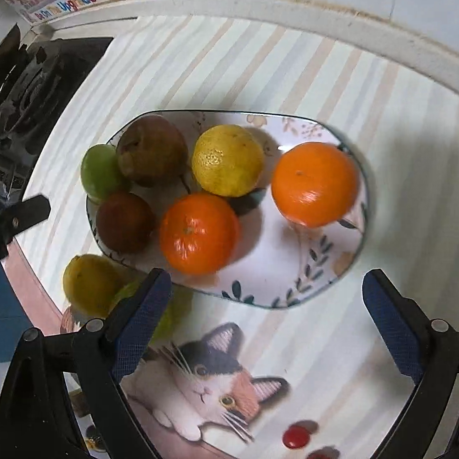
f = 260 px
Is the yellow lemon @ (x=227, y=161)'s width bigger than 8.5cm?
no
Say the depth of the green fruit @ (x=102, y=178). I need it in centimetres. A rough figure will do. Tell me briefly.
Relative to the camera, the green fruit @ (x=102, y=178) sits at a depth of 20cm.
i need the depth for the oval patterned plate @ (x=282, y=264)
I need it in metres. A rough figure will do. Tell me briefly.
Along the camera's viewing axis, the oval patterned plate @ (x=282, y=264) is 0.20m out.
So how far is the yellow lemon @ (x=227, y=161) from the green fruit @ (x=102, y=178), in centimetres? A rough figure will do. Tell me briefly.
The yellow lemon @ (x=227, y=161) and the green fruit @ (x=102, y=178) are 12cm apart.
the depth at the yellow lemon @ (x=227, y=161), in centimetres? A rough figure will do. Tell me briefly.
Relative to the camera, the yellow lemon @ (x=227, y=161) sits at a depth of 18cm.
